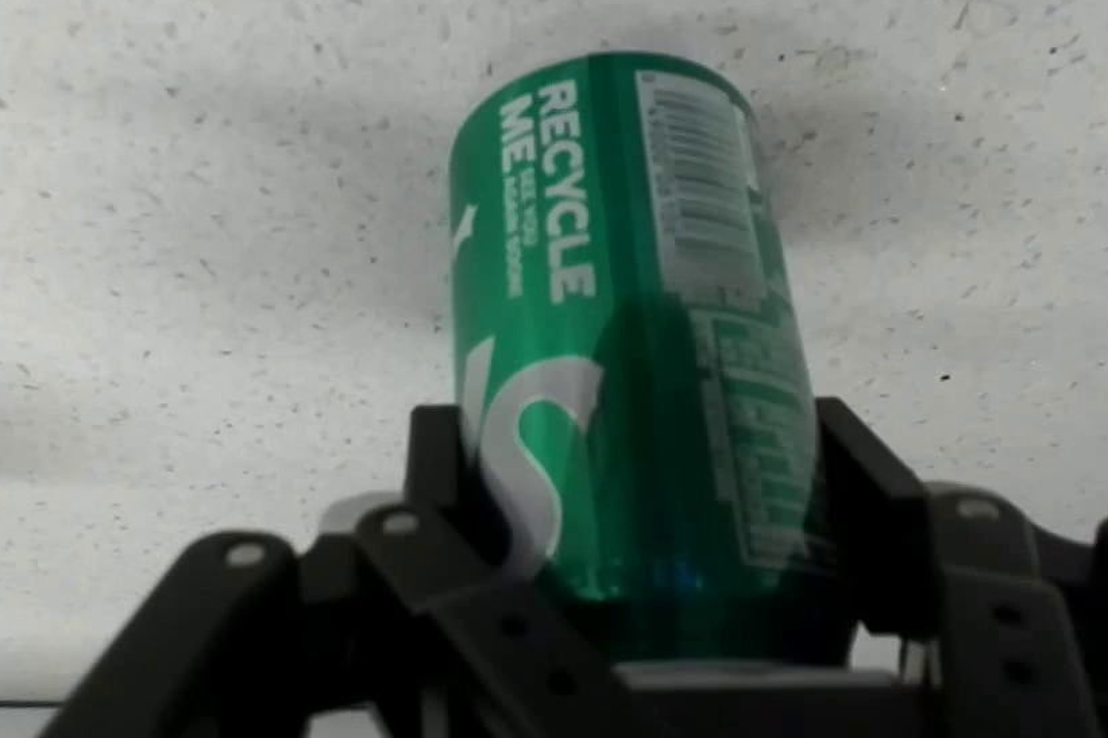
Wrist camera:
Give your best guess for how wide the green can at (634, 267) is. Answer in cm. A rough figure will do. -> About 5 centimetres
